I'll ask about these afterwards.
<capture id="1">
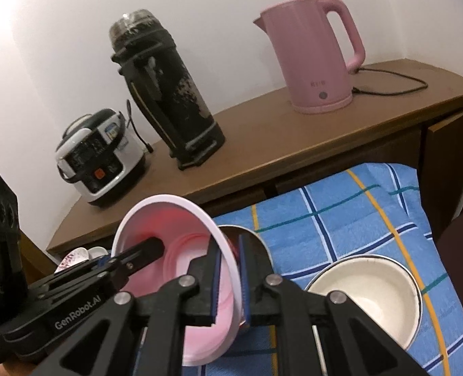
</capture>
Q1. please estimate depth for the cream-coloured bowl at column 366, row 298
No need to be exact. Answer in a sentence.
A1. I'd estimate 14 cm.

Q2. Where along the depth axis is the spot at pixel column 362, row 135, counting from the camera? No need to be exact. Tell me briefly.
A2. Around 27 cm.

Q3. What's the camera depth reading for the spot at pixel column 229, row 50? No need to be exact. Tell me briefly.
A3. Roughly 53 cm from the viewpoint.

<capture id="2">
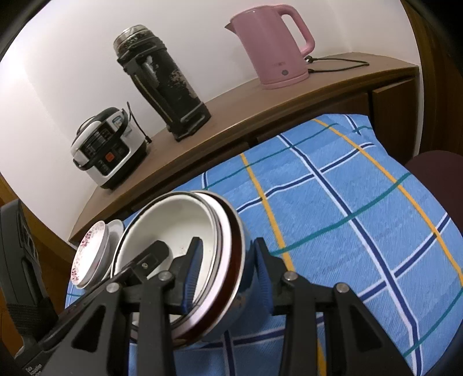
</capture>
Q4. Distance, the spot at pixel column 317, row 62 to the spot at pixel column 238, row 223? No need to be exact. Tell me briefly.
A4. Around 68 cm, point to point.

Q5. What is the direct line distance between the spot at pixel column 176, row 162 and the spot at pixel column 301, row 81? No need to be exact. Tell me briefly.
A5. About 36 cm, straight-line.

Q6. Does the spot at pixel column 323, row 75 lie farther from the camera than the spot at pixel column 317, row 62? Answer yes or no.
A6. no

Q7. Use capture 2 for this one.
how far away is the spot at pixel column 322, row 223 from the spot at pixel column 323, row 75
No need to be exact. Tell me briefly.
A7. About 40 cm apart.

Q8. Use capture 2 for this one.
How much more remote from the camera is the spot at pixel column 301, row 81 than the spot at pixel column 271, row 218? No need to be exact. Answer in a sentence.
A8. The spot at pixel column 301, row 81 sits 14 cm further back.

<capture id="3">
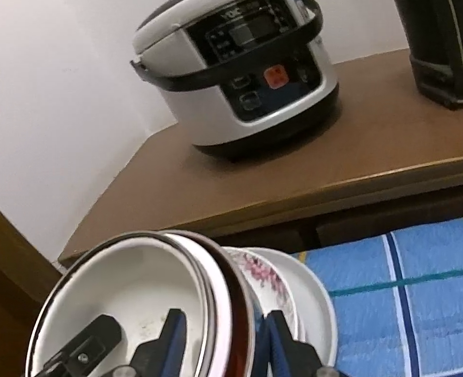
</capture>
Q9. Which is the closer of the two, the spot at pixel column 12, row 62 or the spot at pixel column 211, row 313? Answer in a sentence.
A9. The spot at pixel column 211, row 313 is closest.

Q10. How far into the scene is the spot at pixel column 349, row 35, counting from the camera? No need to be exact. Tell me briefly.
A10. Depth: 49 cm.

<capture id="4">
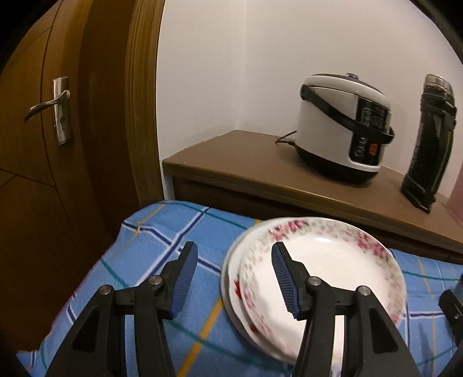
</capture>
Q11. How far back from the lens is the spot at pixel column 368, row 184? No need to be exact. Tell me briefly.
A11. 30 cm.

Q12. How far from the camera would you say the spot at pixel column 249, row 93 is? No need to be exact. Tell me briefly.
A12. Approximately 56 cm.

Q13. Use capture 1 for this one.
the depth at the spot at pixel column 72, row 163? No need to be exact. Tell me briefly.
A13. 37 cm or so.

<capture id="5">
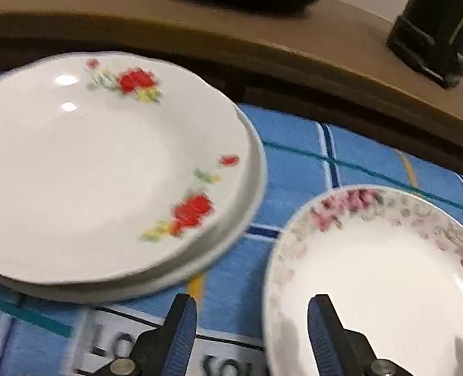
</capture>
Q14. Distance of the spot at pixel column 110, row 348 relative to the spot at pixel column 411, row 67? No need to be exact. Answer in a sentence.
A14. It comes to 40 cm.

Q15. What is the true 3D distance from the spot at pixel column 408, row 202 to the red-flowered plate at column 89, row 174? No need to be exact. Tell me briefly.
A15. Around 19 cm.

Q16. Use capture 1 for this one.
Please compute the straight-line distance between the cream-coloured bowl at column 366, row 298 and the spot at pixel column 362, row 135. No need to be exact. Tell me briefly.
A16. roughly 24 cm

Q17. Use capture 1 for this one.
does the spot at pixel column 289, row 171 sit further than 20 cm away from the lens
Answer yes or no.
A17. yes

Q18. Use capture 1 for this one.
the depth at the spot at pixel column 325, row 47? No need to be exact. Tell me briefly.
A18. About 29 cm.

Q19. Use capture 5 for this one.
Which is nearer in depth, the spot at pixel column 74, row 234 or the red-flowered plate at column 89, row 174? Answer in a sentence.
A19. The spot at pixel column 74, row 234 is nearer.

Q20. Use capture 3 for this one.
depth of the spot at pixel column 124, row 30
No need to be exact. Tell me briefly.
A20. 56 cm.

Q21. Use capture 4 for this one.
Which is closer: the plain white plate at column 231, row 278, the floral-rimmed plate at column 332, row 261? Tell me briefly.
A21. The plain white plate, it seems.

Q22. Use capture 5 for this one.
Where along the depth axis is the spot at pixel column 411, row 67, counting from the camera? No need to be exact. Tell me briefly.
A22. 33 cm.

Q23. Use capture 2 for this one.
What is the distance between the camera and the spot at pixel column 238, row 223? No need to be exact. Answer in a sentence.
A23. The depth is 10 cm.

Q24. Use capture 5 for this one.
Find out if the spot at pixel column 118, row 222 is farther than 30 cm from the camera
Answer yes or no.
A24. no

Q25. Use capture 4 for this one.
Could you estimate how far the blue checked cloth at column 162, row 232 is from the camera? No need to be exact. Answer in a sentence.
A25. Its depth is about 21 cm.

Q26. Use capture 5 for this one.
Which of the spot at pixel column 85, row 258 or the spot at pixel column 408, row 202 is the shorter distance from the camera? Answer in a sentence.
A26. The spot at pixel column 85, row 258 is the nearer one.

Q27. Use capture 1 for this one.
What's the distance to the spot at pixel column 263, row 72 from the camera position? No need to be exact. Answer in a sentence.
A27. It's roughly 57 cm from the lens.

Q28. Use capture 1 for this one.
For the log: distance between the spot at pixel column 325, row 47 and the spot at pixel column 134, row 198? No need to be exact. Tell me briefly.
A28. Around 49 cm, point to point.

